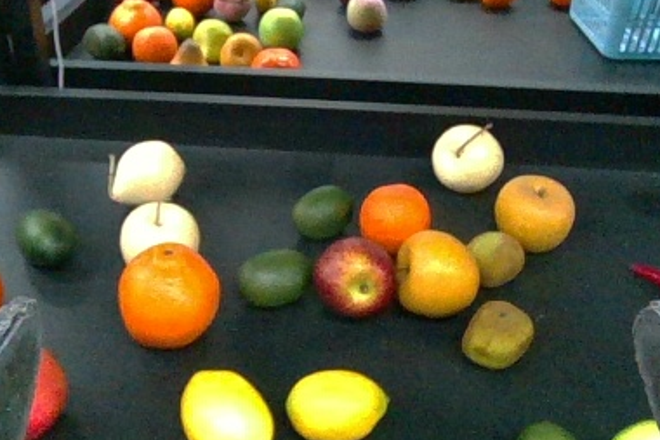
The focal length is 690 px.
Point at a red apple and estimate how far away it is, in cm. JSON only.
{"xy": [355, 270], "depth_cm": 67.0}
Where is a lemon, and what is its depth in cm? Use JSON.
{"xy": [336, 406], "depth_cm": 55.7}
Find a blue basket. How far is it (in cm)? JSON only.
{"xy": [641, 13], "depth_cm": 135.8}
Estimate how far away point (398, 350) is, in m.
0.660
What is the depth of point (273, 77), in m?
1.078
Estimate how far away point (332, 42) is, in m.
1.492
